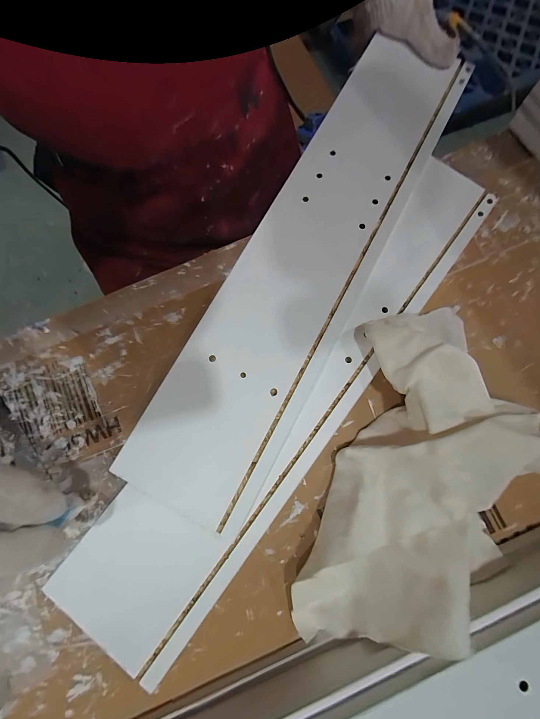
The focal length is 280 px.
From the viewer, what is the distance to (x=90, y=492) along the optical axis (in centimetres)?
25.9

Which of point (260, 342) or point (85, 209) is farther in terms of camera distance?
point (85, 209)

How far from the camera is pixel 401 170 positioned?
297 millimetres

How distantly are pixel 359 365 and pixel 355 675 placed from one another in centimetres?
23.6

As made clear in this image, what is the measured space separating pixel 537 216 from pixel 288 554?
0.44m

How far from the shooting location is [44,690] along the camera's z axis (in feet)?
0.76

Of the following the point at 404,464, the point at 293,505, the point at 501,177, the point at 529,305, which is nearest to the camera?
the point at 404,464

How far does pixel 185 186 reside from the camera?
0.31 metres

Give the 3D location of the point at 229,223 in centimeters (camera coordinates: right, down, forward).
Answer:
(-5.2, -17.5, 36.2)

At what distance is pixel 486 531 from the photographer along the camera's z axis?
0.26m

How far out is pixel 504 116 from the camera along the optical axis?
1071 millimetres

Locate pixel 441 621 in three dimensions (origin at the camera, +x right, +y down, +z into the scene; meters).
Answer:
(0.117, 0.178, 0.192)

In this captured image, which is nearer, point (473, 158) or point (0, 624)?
point (0, 624)

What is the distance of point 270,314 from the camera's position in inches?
10.38

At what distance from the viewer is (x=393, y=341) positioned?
0.25m

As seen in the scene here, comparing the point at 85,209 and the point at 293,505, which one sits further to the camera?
the point at 85,209

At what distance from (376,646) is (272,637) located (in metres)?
0.08

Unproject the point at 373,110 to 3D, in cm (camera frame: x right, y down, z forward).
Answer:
(11.5, -27.7, 31.3)

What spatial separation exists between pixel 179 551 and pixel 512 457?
0.864ft

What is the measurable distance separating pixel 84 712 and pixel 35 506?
0.19m

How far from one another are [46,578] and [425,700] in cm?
31.3

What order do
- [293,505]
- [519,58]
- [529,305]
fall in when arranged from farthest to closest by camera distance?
[519,58], [529,305], [293,505]

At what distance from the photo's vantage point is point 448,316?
0.27m
